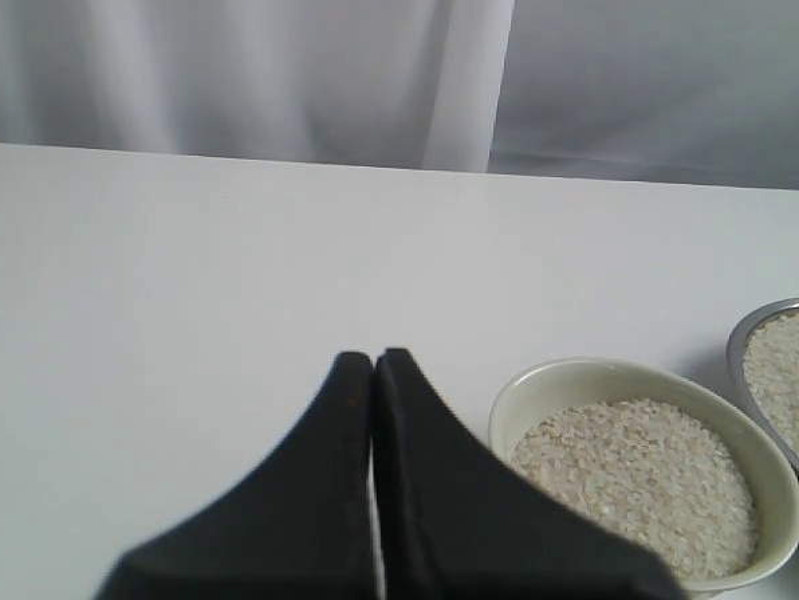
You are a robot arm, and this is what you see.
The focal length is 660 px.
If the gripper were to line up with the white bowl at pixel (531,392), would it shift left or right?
right

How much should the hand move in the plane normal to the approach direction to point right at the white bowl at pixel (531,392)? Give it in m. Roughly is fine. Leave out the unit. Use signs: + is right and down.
0.08, 0.11

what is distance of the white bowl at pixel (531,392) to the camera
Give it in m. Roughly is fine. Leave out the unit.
0.34

